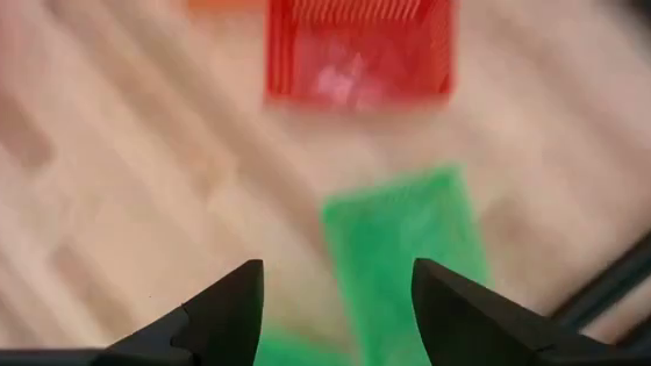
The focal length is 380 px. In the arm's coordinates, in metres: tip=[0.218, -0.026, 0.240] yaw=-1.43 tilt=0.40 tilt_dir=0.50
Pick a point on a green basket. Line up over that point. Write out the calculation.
Green basket: at (399, 222)
Where the gripper would land: (350, 233)
Error right in the image ≈ 0.044 m
Error up in the image ≈ 0.011 m
Image right, in the arm's axes = (cos(yaw), sin(yaw)) = (cos(-1.43), sin(-1.43)) = (0.140, -0.990)
Image up, in the arm's axes = (-sin(yaw), cos(yaw)) = (0.990, 0.140)
Move = error right × image right + error up × image up = 0.044 × (0.140, -0.990) + 0.011 × (0.990, 0.140) = (0.017, -0.042) m
Target = tip + move = (0.218, -0.026) + (0.017, -0.042) = (0.235, -0.068) m
Distance to move = √(0.017² + (-0.042)²) = 0.045 m
Lined up already (within 0.02 m)? 0.045 ≥ 0.02, so no
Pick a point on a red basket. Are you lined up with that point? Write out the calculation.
Red basket: at (360, 51)
Where the gripper would land: (350, 233)
Error right in the image ≈ 0.009 m
Error up in the image ≈ 0.176 m
Image right, in the arm's axes = (cos(yaw), sin(yaw)) = (cos(-1.43), sin(-1.43)) = (0.140, -0.990)
Image up, in the arm's axes = (-sin(yaw), cos(yaw)) = (0.990, 0.140)
Move = error right × image right + error up × image up = 0.009 × (0.140, -0.990) + 0.176 × (0.990, 0.140) = (0.175, 0.016) m
Target = tip + move = (0.218, -0.026) + (0.175, 0.016) = (0.393, -0.010) m
Distance to move = √(0.175² + 0.016²) = 0.176 m
Lined up (within 0.02 m)? 0.176 ≥ 0.02, so no
